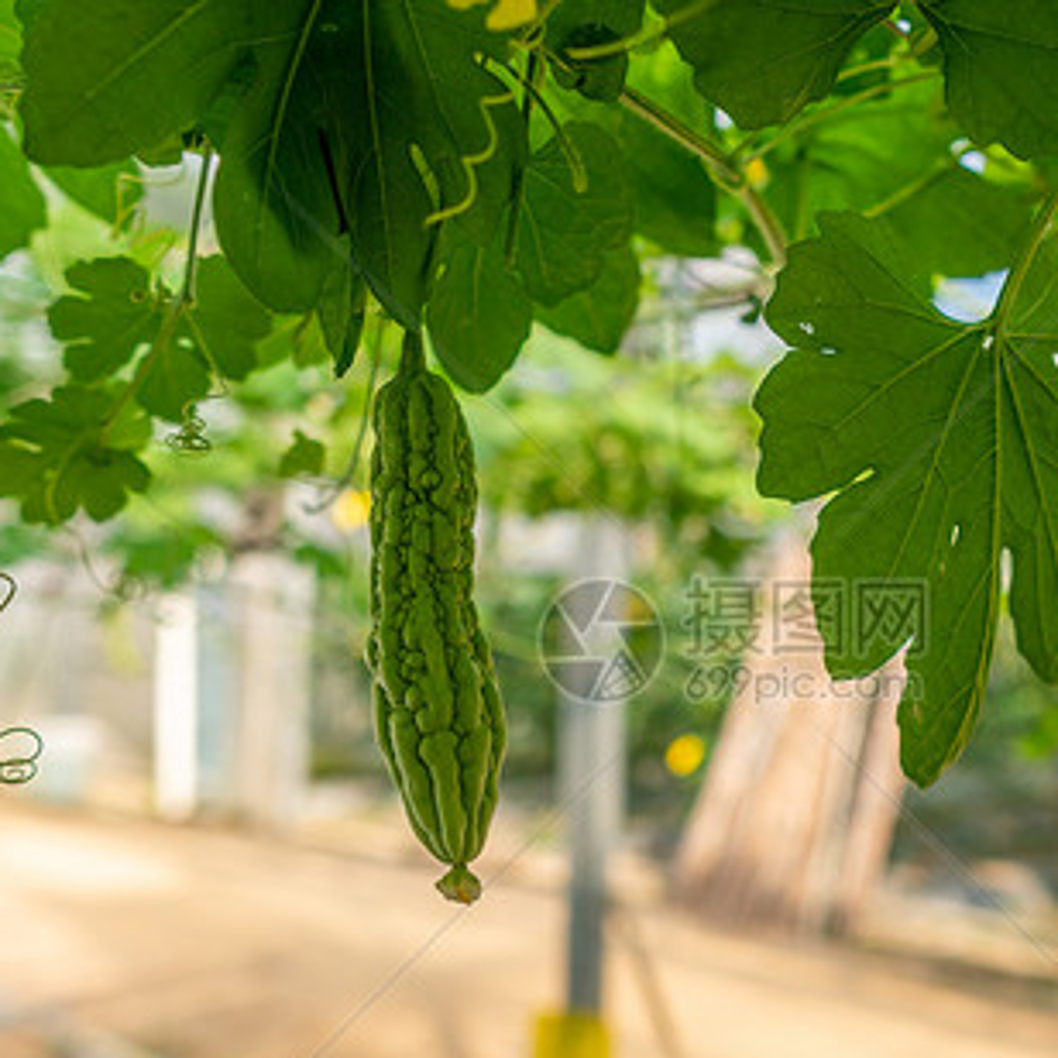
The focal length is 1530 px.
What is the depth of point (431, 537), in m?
0.51
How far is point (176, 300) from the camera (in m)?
0.65
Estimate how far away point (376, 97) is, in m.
0.47
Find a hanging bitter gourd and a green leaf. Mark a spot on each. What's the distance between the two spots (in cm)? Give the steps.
Hanging bitter gourd: at (431, 623), depth ≈ 49.5 cm
Green leaf: at (936, 468), depth ≈ 55.9 cm
Gap in the image plane ≈ 18.2 cm
Depth gap = 55.9 - 49.5 = 6.4 cm
Straight-line distance = sqrt(gap in the image plane^2 + depth gap^2) = sqrt(18.2^2 + 6.4^2) = 19.3 cm
